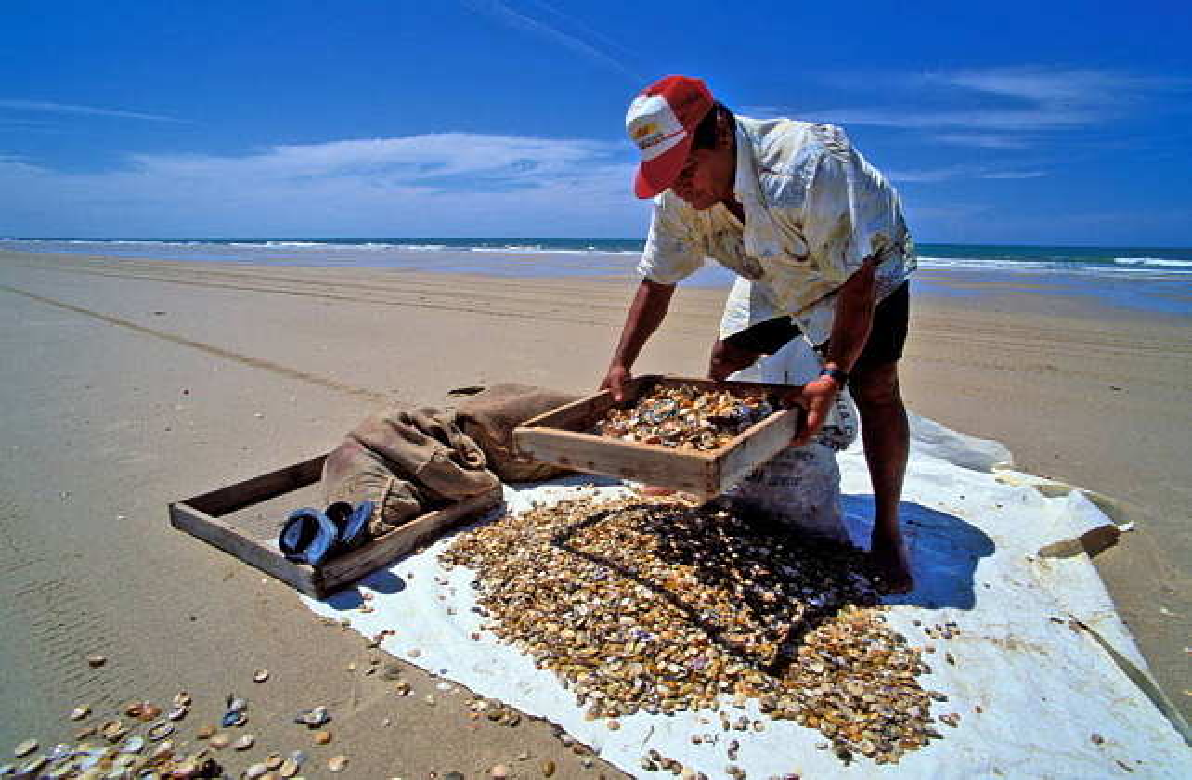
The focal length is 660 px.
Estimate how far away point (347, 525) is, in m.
2.55
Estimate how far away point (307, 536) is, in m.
2.52
